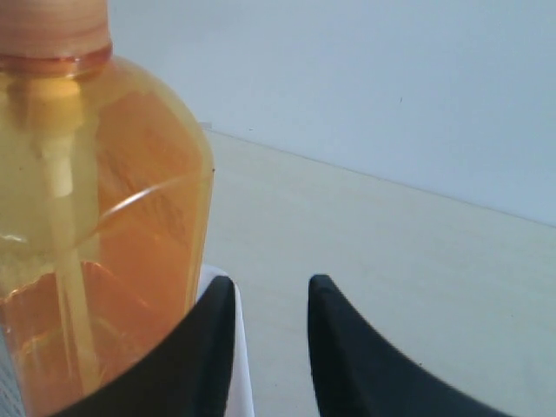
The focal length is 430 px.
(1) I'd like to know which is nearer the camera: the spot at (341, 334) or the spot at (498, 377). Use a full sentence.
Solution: Of the spot at (341, 334) and the spot at (498, 377), the shallower in depth is the spot at (341, 334).
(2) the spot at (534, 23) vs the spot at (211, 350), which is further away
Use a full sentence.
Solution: Comparing the spot at (534, 23) with the spot at (211, 350), the object at greater depth is the spot at (534, 23).
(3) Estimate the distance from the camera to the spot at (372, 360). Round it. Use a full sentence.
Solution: The estimated depth of the spot at (372, 360) from the camera is 3 inches.
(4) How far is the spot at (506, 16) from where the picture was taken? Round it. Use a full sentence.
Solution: As far as I can tell, the spot at (506, 16) is 15 inches from the camera.
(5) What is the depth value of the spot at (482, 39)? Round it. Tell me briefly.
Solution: The spot at (482, 39) is at a depth of 16 inches.
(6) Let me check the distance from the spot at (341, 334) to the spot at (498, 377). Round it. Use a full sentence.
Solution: distance from the spot at (341, 334) to the spot at (498, 377) is roughly 12 inches
